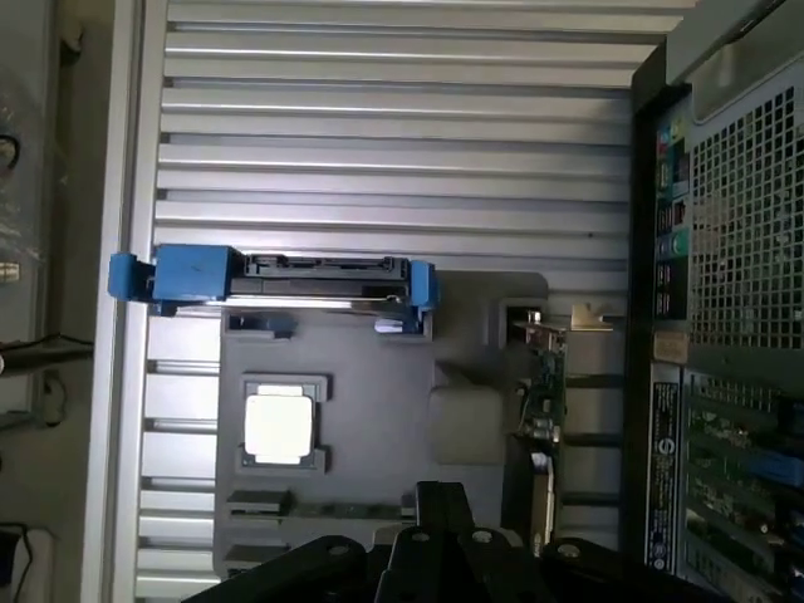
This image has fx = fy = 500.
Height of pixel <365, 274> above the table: 157 mm.
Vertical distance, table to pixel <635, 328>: 17 mm.
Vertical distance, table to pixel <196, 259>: 162 mm.
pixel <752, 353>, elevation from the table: 112 mm.
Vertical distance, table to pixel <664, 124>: 31 mm.
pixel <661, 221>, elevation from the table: 28 mm.
